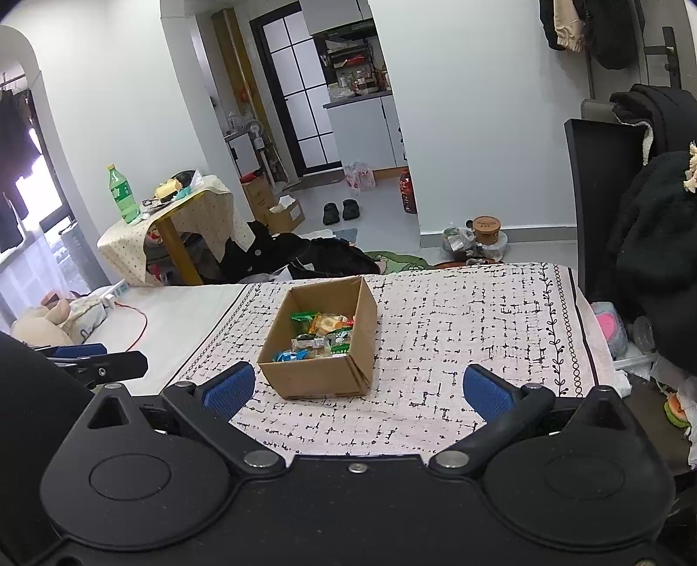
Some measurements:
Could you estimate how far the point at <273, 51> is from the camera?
8.7 feet
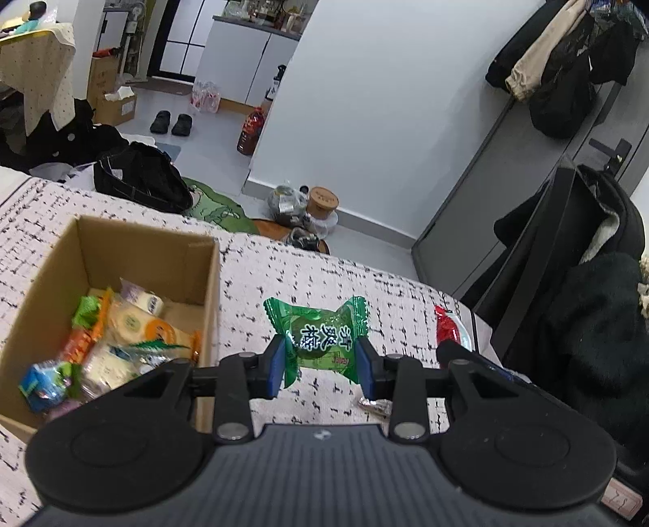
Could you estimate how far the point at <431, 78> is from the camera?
3.3 feet
